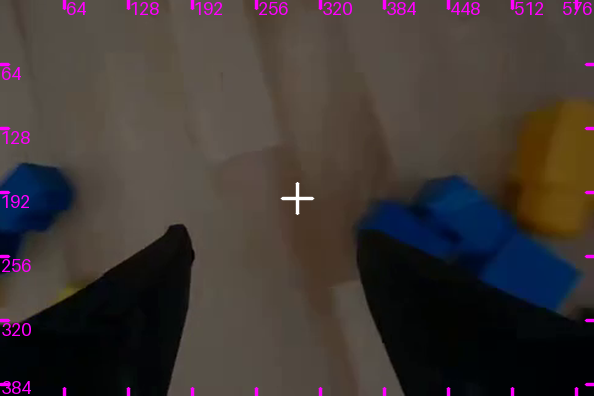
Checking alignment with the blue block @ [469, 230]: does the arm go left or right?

Right

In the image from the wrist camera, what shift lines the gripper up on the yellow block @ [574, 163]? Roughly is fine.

Right 0.13m and up 0.01m

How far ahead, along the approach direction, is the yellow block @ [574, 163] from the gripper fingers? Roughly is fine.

0.06m

